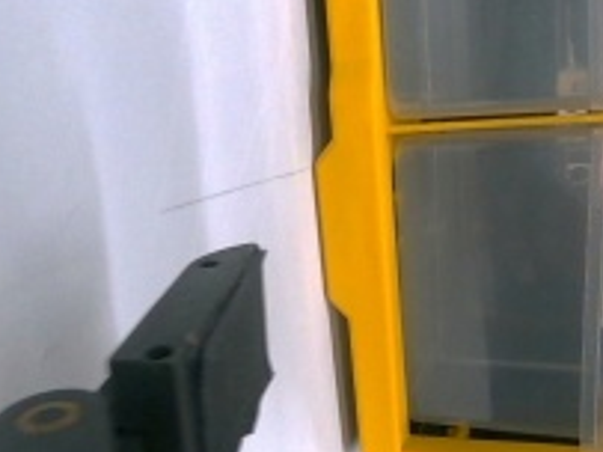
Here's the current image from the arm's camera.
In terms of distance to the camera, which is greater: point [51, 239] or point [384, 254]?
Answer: point [384, 254]
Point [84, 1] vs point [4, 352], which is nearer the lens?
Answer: point [4, 352]
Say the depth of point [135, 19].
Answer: 0.146 m
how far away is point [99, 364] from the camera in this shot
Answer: 0.132 m
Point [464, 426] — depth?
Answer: 0.238 m
